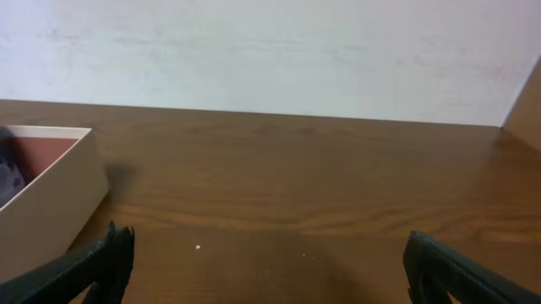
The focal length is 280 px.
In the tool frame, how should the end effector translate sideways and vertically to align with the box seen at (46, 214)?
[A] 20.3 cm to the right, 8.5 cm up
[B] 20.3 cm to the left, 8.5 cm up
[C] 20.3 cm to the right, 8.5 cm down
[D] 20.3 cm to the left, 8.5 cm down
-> D
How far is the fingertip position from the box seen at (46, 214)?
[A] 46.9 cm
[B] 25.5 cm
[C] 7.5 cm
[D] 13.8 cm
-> B
